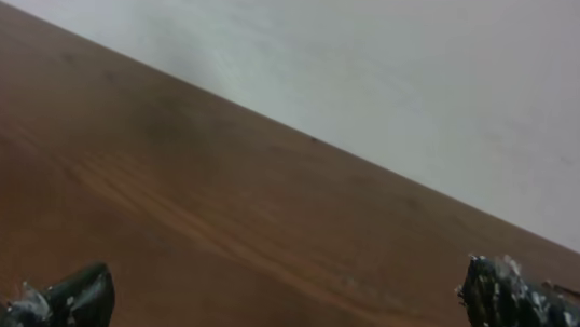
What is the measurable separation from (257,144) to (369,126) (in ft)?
0.648

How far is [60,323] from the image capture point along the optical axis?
2.85 inches

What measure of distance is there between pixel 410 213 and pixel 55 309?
0.503 m

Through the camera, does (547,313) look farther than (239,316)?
No

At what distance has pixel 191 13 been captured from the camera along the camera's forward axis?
61.1cm

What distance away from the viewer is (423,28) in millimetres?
526

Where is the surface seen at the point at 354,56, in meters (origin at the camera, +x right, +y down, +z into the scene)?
(0.102, -0.171, 0.567)

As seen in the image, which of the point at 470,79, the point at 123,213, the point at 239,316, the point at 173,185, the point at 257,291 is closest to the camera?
the point at 239,316

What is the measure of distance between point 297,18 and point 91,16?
409 mm

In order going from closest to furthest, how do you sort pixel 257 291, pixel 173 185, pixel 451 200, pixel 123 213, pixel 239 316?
pixel 239 316 → pixel 257 291 → pixel 123 213 → pixel 173 185 → pixel 451 200

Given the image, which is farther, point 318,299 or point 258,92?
point 258,92

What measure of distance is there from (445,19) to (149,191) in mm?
468

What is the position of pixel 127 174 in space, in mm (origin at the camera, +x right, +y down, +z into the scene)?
(-181, 12, 386)

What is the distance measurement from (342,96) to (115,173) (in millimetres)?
374

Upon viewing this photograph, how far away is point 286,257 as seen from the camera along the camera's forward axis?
357 mm

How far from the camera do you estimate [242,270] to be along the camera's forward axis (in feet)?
1.059

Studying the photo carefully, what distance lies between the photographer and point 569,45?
0.488 meters

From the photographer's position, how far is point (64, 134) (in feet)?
1.340

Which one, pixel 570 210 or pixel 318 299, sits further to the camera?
pixel 570 210

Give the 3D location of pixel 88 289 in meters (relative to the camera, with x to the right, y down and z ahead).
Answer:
(-0.049, 0.031, 0.083)

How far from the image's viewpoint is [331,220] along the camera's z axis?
0.438 meters

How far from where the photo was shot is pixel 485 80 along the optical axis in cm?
53.0

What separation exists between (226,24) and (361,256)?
1.452 ft
